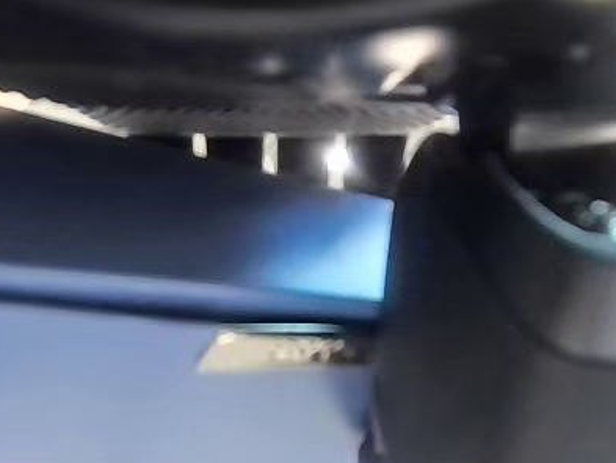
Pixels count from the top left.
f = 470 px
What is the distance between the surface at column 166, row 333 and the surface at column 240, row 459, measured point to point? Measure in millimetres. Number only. 33
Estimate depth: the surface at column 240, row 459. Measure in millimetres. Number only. 83
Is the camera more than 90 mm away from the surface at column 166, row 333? no
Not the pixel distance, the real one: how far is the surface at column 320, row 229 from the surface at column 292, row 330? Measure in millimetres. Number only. 22
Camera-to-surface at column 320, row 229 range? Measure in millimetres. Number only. 86
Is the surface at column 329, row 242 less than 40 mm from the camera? no
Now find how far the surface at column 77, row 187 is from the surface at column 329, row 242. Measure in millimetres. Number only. 43
